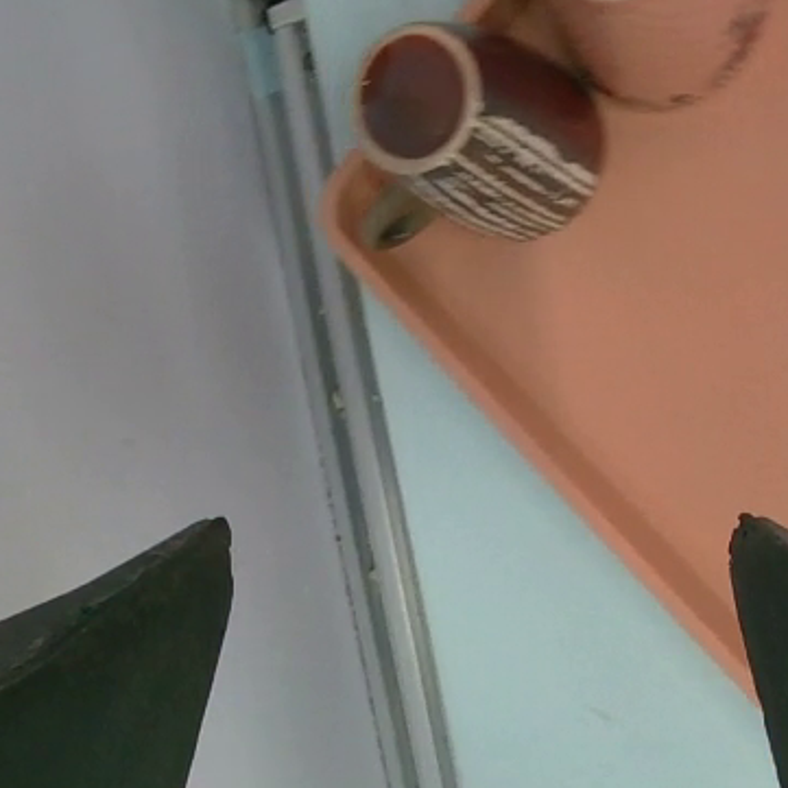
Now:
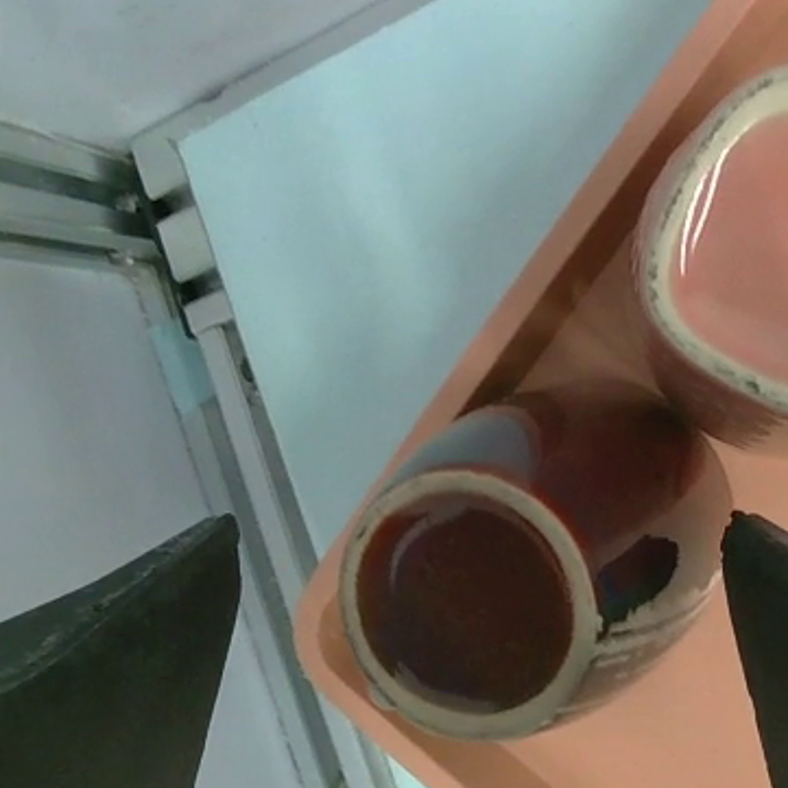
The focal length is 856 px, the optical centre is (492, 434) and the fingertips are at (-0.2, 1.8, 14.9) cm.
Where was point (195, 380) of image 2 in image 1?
[268, 74]
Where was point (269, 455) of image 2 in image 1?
[318, 131]
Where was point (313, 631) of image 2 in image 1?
[330, 213]
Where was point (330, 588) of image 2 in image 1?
[352, 168]
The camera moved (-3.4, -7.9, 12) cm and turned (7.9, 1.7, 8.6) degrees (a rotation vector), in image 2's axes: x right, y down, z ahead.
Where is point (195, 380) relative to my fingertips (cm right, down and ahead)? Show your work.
Same point in image 1: (268, 74)
Lens distortion: small
Without the rotation = (268, 74) rotated by (-7.9, -1.7, -8.6) degrees = (210, 241)
Parallax in y = 241 - 380 = -139 px
Pixels from centre = 241 - 434 = -193 px
Depth = (focal length · move down - pixels from centre · move ahead) / parallax = (856 · (-7.9) - (-193) · 12) / (-139) = (-6762.4 - (-2316)) / (-139) = -4446.4 / (-139) = 32.0 cm
Right of the camera = (x - centre x) · depth / focal length = (195 - 492) · 32.0 / 856 = -11.1 cm
Down from the camera = (y - centre y) · depth / focal length = (380 - 434) · 32.0 / 856 = -2.0 cm
Offset = (right, down, depth) - fingertips = (-11.1, -2.0, 32.0) - (-0.2, 1.8, 14.9) = (-10.9, -3.8, 17.1) cm
Between the fingers? no
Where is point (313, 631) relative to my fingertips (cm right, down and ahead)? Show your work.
Same point in image 1: (330, 213)
Lens distortion: small
Without the rotation = (330, 213) rotated by (-7.9, -1.7, -8.6) degrees = (286, 362)
Parallax in y = 362 - 631 = -269 px
Pixels from centre = 362 - 434 = -72 px
Depth = (focal length · move down - pixels from centre · move ahead) / parallax = (856 · (-7.9) - (-72) · 12) / (-269) = (-6762.4 - (-864)) / (-269) = -5898.4 / (-269) = 21.9 cm
Right of the camera = (x - centre x) · depth / focal length = (313 - 492) · 21.9 / 856 = -4.6 cm
Down from the camera = (y - centre y) · depth / focal length = (631 - 434) · 21.9 / 856 = 5.0 cm
Offset = (right, down, depth) - fingertips = (-4.6, 5.0, 21.9) - (-0.2, 1.8, 14.9) = (-4.4, 3.2, 7.0) cm
Between the fingers? no
